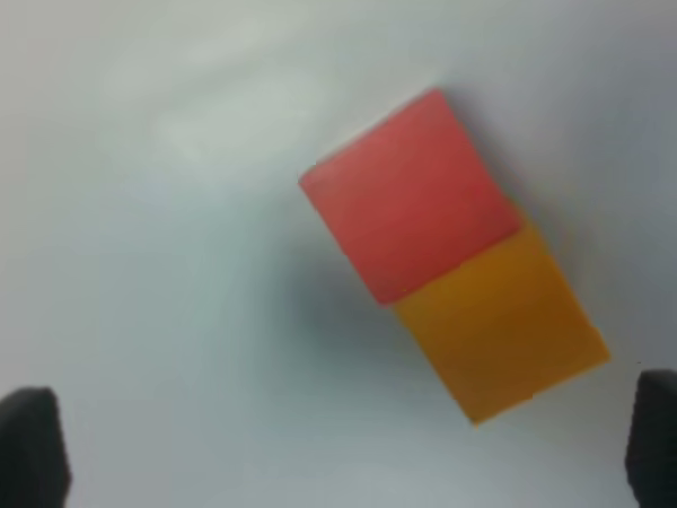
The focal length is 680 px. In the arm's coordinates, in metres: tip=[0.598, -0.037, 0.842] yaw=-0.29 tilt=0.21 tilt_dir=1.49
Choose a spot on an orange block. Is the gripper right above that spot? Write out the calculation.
Orange block: pixel (500, 326)
Spot straight below the gripper: (340, 286)
Offset right in the image ≈ 0.040 m
Offset up in the image ≈ 0.000 m
Image right, in the arm's axes = (cos(yaw), sin(yaw)) = (cos(-0.29), sin(-0.29)) = (0.958, -0.286)
Image up, in the arm's axes = (-sin(yaw), cos(yaw)) = (0.286, 0.958)
Move = offset right × image right + offset up × image up = 0.040 × (0.958, -0.286) + 0.000 × (0.286, 0.958) = (0.038, -0.011) m
New position = tip + move = (0.598, -0.037) + (0.038, -0.011) = (0.636, -0.048) m
Distance to move = √(0.038² + (-0.011)²) = 0.040 m
Lined up (within 0.02 m)? 0.040 ≥ 0.02, so no
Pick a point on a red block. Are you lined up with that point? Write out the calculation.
Red block: pixel (410, 202)
Spot straight below the gripper: (340, 286)
Offset right in the image ≈ 0.017 m
Offset up in the image ≈ 0.031 m
Image right, in the arm's axes = (cos(yaw), sin(yaw)) = (cos(-0.29), sin(-0.29)) = (0.958, -0.286)
Image up, in the arm's axes = (-sin(yaw), cos(yaw)) = (0.286, 0.958)
Move = offset right × image right + offset up × image up = 0.017 × (0.958, -0.286) + 0.031 × (0.286, 0.958) = (0.025, 0.025) m
New position = tip + move = (0.598, -0.037) + (0.025, 0.025) = (0.623, -0.012) m
Distance to move = √(0.025² + 0.025²) = 0.035 m
Lined up (within 0.02 m)? 0.035 ≥ 0.02, so no
